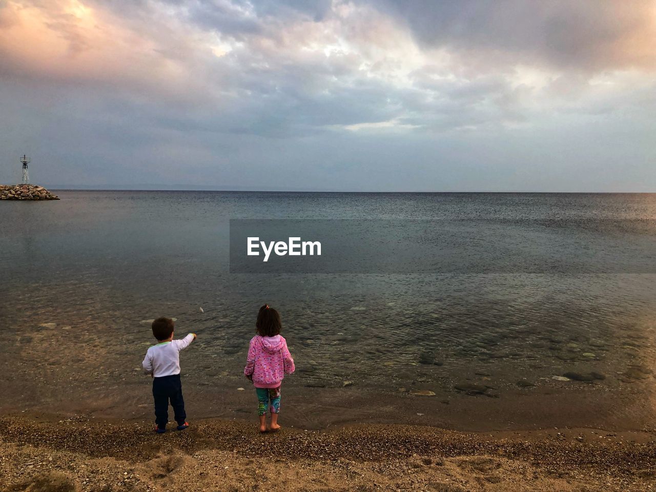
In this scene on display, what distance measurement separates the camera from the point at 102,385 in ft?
25.0

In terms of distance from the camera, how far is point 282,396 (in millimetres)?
7371

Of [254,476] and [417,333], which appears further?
[417,333]

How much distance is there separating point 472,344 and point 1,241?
31.4 meters

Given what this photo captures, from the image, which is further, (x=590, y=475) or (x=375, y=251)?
(x=375, y=251)

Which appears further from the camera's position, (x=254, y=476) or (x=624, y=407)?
(x=624, y=407)

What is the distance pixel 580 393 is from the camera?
299 inches

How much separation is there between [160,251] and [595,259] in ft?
89.0

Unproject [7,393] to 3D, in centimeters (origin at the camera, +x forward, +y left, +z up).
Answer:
(721, 579, -267)

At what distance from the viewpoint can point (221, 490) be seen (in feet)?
14.9

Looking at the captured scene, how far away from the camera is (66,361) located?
28.3ft

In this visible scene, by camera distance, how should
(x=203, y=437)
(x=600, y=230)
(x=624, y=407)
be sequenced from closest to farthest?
(x=203, y=437) < (x=624, y=407) < (x=600, y=230)

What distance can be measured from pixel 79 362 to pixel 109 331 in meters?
2.07

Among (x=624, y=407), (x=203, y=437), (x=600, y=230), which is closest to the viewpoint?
(x=203, y=437)

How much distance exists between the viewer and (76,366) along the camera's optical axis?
8.39 metres

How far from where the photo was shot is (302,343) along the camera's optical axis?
10.2 meters

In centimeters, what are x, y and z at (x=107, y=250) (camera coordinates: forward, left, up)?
(2469, 1367, -27)

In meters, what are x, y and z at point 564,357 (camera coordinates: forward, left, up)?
(9.31, -5.53, -2.62)

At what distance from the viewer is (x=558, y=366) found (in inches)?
347

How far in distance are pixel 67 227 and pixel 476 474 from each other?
139ft

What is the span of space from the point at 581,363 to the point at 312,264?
1450 cm

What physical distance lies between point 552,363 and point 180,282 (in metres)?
13.7

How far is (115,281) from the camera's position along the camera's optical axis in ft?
53.9
